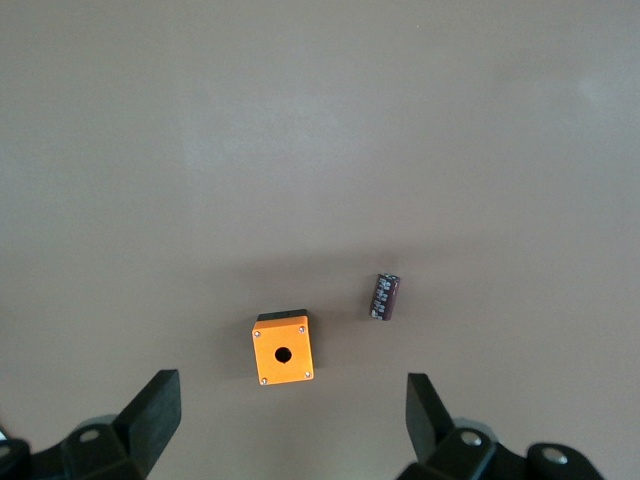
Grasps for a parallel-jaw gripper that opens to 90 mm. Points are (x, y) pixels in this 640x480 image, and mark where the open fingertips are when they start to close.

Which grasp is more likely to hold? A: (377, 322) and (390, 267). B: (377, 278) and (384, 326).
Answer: A

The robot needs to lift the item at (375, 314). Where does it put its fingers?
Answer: [[367, 291], [399, 298]]

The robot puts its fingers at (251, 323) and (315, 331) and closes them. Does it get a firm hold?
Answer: Yes

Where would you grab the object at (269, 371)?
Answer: [[252, 349], [317, 341]]

